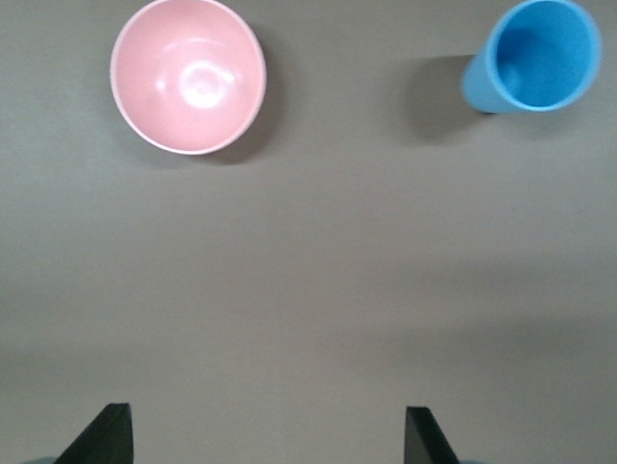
How far does the spot at pixel [94, 19] lie from the point of view of this shot? Reply in plain English.
Answer: It's roughly 45.6 cm from the lens.
Looking at this photo, what's the depth of the spot at pixel [453, 273]? Reply in plain English.
Answer: Roughly 47.9 cm.
Tell me how far into the scene the spot at pixel [605, 214] sits, measured from the camera. Reply in plain English.
Answer: About 47.2 cm from the camera.
